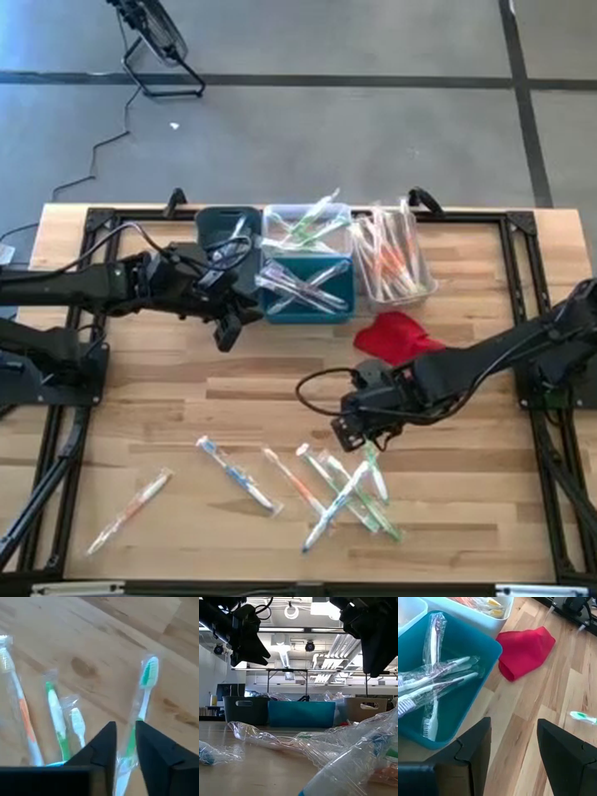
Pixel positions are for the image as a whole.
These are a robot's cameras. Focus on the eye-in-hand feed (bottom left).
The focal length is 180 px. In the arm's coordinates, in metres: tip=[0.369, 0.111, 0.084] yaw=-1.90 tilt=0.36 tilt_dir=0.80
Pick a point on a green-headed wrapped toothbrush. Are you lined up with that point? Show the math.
Green-headed wrapped toothbrush: pixel (149, 675)
Spot straight below the gripper: (148, 697)
Offset right in the picture ~ 0.000 m
Offset up in the picture ~ 0.024 m
Picture right, in the arm's axes = (cos(yaw), sin(yaw)) = (cos(-1.90), sin(-1.90)) = (-0.323, -0.946)
Picture up, in the arm's axes = (-sin(yaw), cos(yaw)) = (0.946, -0.323)
Move = offset right * picture right + offset up * picture up = 0.000 * (-0.323, -0.946) + 0.024 * (0.946, -0.323) = (0.023, -0.008) m
Goal = tip + move = (0.369, 0.111) + (0.023, -0.008) = (0.392, 0.103) m
Distance to move = sqrt(0.023**2 + (-0.008)**2) = 0.024 m
Lined up (within 0.02 m)? 0.024 >= 0.02, so no
